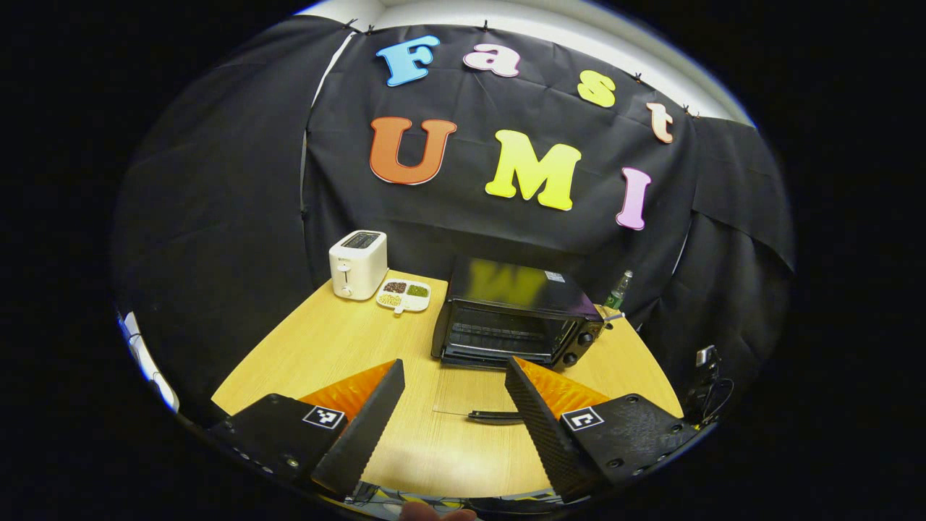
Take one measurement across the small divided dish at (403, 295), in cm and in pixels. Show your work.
True size: about 14.5 cm
Edges: (379, 292), (429, 301)
Size in the image = sqrt((429 - 379)^2 + (301 - 292)^2) = 51 px
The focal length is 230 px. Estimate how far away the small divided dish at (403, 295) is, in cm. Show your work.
Depth = focal length * true size / size in the image = 230 * 14.5 / 51 = 65.4 cm
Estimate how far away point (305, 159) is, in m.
0.616
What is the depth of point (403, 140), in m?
0.687
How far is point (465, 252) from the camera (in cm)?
84.0
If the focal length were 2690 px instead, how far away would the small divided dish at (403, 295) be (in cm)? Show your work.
Depth = focal length * true size / size in the image = 2690 * 14.5 / 51 = 764.8 cm
